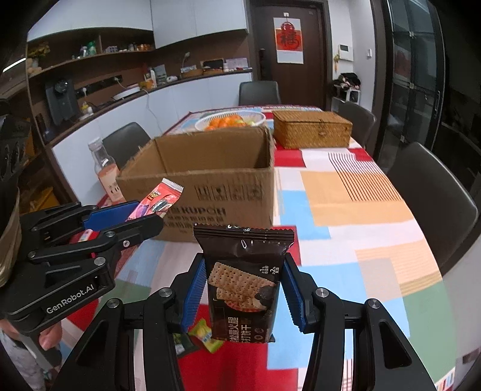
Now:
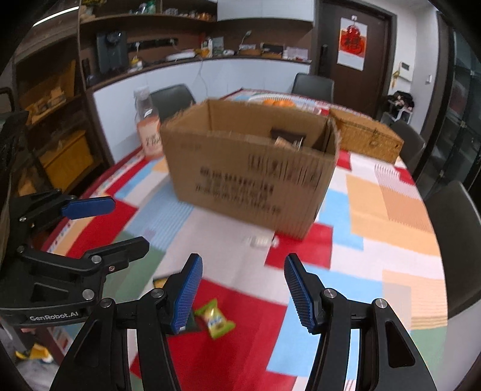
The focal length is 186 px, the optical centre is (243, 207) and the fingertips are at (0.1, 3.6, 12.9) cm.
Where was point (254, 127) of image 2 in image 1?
[200, 155]
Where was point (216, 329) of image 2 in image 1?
[211, 344]
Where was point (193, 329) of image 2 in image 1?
[191, 349]
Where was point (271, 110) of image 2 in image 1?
[213, 134]
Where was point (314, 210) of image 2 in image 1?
[268, 218]
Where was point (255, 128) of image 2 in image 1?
[201, 156]
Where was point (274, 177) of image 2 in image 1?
[223, 200]
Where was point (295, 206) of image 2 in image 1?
[249, 219]
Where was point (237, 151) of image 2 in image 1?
[184, 185]
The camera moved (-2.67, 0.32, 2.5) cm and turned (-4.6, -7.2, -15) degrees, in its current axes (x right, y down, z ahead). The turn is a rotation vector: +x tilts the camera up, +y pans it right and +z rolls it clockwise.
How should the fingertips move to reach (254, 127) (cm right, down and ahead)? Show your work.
In image 1: (200, 155)
Lens distortion: too large to triangulate
Estimated depth: about 32.0 cm
Right of the camera: about 2.2 cm
Down from the camera: about -14.8 cm
From the fingertips = (right, down, depth) - fingertips = (2.2, -14.8, 32.0) - (0.1, 3.6, 12.9) = (2.1, -18.4, 19.1) cm
Is that point where the fingertips would close? no
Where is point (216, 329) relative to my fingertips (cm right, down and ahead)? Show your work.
In image 1: (211, 344)
Lens distortion: too large to triangulate
Estimated depth: about 17.9 cm
Right of the camera: about -3.0 cm
Down from the camera: about 14.1 cm
From the fingertips = (right, down, depth) - fingertips = (-3.0, 14.1, 17.9) - (0.1, 3.6, 12.9) = (-3.1, 10.5, 5.0) cm
Is that point where the fingertips would close? no
